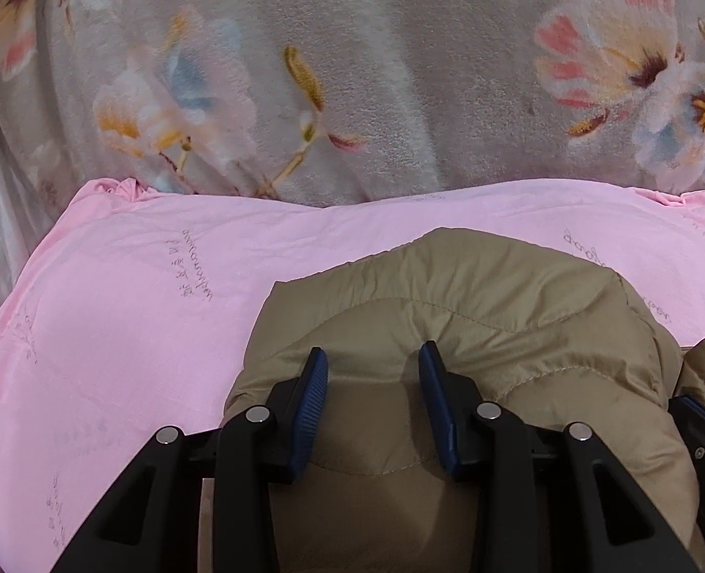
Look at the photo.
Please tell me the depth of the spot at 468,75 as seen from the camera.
About 21.3cm.

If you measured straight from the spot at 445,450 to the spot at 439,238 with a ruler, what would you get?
Looks like 11.0cm.

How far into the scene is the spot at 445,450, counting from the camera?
Roughly 6.9cm from the viewpoint.

